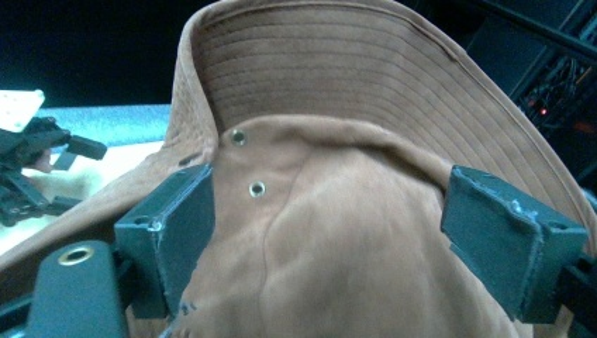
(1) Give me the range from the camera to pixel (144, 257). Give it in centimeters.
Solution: 6.5 centimeters
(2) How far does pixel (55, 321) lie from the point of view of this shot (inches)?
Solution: 1.8 inches
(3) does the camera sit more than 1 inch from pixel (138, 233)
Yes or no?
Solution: yes
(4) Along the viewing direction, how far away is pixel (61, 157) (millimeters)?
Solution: 367 millimeters
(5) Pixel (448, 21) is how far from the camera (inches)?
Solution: 48.6 inches
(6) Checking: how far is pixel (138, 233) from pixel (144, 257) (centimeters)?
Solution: 0.6 centimeters
